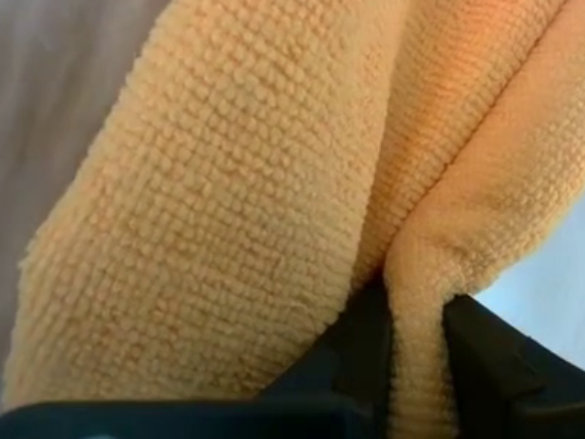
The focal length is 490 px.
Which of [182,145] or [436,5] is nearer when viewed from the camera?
[182,145]

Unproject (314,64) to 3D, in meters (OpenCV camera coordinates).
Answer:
(0.004, -0.025, 0.081)

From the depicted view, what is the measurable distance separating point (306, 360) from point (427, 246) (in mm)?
36

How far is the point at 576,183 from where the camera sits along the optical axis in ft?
0.314

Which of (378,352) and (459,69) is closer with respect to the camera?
(378,352)

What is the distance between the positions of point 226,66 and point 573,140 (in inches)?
2.79

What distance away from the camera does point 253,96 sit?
7.8cm

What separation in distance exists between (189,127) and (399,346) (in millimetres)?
48

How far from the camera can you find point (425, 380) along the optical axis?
7.8 centimetres

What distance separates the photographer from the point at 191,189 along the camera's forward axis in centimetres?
7.8

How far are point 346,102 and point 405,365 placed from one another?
4.6 centimetres

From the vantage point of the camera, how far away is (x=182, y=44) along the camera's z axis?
0.247ft

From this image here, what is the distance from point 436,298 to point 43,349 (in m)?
0.063

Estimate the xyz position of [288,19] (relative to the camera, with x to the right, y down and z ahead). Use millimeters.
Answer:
(0, -31, 78)

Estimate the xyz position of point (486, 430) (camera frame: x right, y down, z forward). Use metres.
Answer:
(0.026, 0.028, 0.062)

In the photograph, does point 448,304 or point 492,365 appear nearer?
point 492,365

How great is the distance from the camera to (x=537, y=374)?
0.195 feet

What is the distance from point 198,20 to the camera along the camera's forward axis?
0.075 metres

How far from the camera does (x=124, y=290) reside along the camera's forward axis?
77mm

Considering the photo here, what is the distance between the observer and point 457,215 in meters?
0.093
